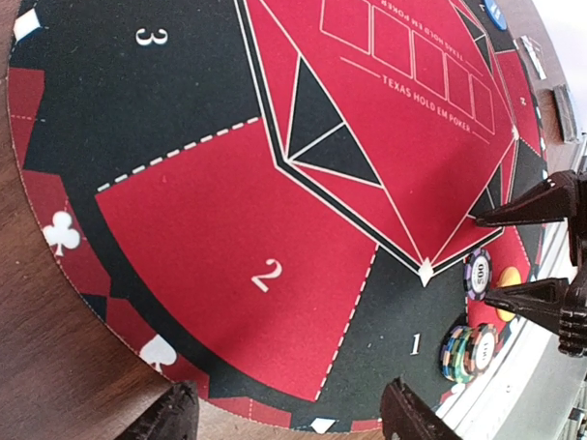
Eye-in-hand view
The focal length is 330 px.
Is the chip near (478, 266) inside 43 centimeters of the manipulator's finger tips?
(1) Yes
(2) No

(1)

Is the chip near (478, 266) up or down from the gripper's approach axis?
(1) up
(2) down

(2)

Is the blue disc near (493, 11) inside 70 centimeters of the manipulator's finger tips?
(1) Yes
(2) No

(1)

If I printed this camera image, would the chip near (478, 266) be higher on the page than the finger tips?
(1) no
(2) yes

(2)

